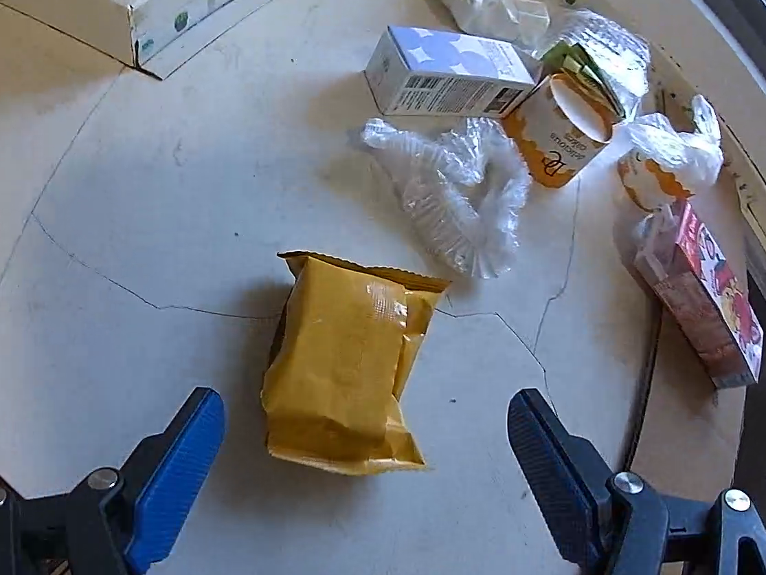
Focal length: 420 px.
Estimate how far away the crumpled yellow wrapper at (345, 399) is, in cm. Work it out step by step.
Real size ≈ 7.2 cm
Opposite edges: (337, 473), (362, 266)
Size in pixels = √((362 - 337)² + (473 - 266)²) = 209 px
Distance from the camera = focal length × real size / size in pixels = 420 × 7.2 / 209 = 14.5 cm
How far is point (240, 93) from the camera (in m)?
0.189
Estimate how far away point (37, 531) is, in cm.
5.4
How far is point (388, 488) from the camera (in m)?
0.156
